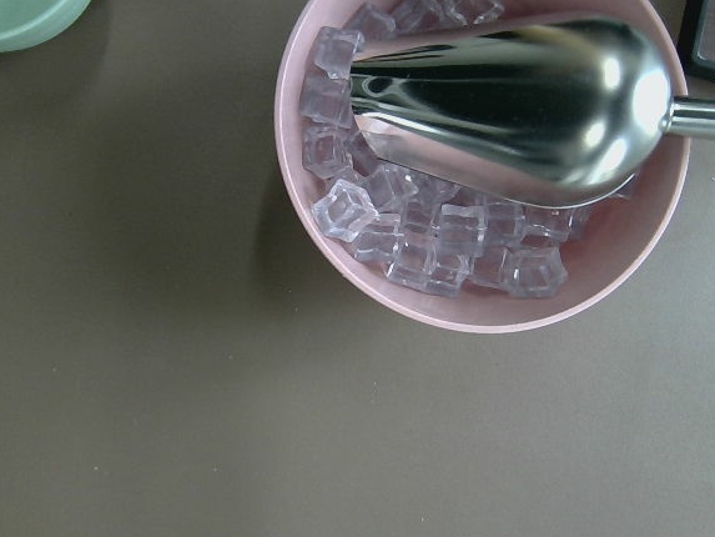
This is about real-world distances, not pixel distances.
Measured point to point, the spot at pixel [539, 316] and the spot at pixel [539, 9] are 16.9 cm apart.
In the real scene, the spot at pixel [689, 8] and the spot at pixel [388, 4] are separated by 21.6 cm, point to point.
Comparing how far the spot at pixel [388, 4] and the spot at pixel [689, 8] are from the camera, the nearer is the spot at pixel [388, 4].
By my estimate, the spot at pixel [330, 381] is 35.9 cm from the camera.
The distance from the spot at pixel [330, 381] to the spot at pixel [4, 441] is 19.7 cm.
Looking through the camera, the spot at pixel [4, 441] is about 34.1 cm away.
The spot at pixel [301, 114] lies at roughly 30.0 cm from the camera.
